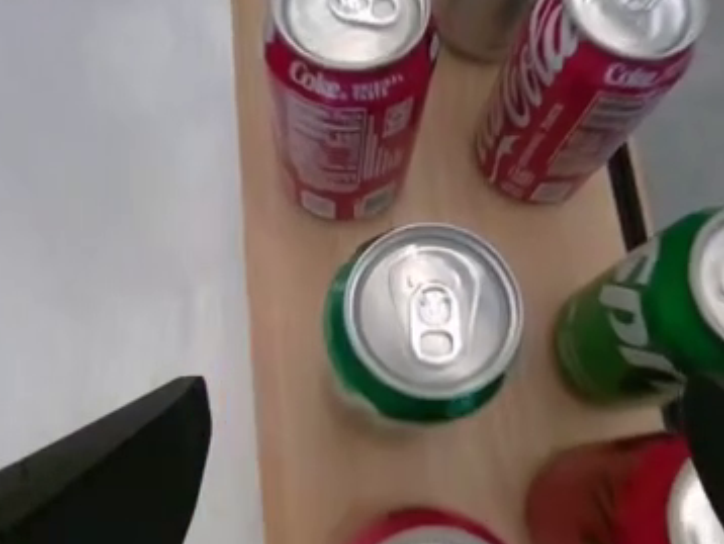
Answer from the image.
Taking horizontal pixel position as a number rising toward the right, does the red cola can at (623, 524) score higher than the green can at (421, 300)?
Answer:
Yes
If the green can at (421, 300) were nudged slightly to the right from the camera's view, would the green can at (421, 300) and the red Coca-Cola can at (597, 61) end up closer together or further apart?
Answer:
Closer together
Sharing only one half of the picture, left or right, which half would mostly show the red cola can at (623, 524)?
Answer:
Right
